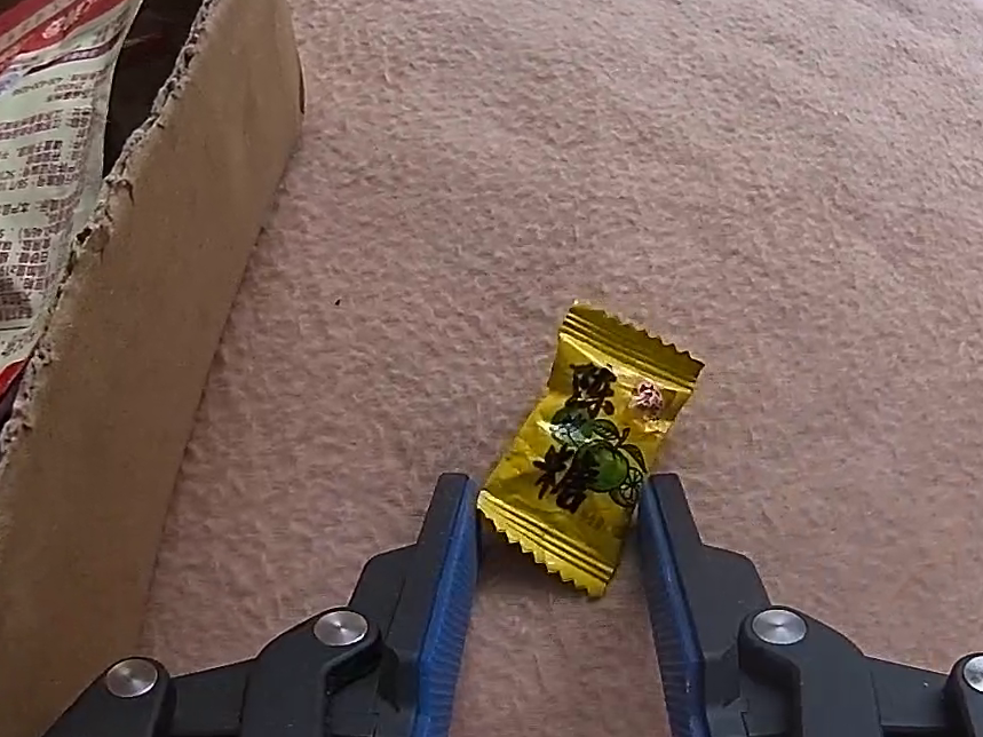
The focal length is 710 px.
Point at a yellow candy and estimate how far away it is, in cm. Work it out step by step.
Location: (562, 490)
Edges: (535, 559), (643, 331)
Apparent size = sqrt((643 - 535)**2 + (559 - 331)**2) = 252 px
Actual size ~ 4.4 cm
Depth = focal length * actual size / apparent size = 710 * 4.4 / 252 = 12.4 cm
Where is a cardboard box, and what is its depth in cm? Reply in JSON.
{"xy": [149, 330], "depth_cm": 8.8}
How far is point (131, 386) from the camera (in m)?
0.09
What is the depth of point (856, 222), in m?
0.16
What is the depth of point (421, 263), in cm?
14.1
